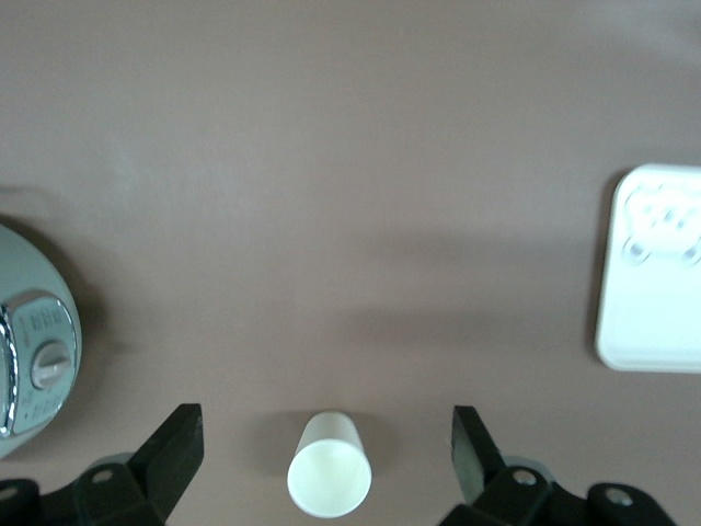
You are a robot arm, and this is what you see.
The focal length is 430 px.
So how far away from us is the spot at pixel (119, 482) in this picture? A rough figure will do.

10 cm.

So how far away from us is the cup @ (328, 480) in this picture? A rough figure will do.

38 cm.

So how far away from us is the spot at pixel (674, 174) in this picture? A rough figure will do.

45 cm.

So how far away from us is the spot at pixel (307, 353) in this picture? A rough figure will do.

46 cm.

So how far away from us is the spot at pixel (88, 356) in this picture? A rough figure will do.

44 cm.

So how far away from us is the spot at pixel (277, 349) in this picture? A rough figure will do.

46 cm.

